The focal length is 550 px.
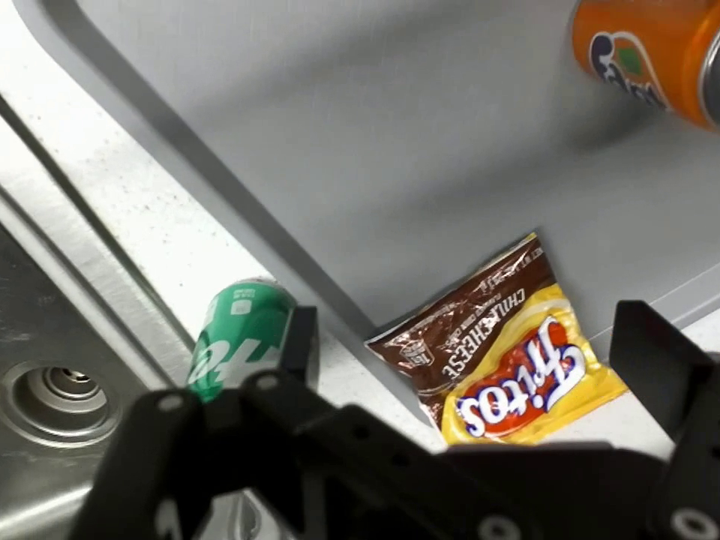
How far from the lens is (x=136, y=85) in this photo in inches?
10.36

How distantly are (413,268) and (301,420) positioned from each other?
0.245m

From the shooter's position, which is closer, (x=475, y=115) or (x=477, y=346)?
(x=475, y=115)

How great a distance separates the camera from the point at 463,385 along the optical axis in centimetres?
35.6

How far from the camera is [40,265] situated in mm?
320

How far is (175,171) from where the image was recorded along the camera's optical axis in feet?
0.908

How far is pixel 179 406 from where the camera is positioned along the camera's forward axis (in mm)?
105

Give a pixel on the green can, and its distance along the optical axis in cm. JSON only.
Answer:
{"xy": [241, 331], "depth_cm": 28.9}

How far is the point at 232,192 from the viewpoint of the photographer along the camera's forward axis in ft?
0.966

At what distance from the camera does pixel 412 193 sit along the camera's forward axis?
0.312 meters

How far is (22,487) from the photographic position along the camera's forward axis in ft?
1.967

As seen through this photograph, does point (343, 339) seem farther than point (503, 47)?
Yes

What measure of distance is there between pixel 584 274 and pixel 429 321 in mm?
109

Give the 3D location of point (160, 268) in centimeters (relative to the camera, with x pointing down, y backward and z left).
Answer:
(-0.1, -32.5, 11.8)

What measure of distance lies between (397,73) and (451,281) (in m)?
0.133

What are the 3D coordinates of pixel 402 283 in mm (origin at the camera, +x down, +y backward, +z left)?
(8, -343, -27)

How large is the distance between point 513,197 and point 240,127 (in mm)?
159

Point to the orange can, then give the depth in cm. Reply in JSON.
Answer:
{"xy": [657, 52], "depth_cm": 20.9}

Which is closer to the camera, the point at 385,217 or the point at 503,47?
the point at 503,47
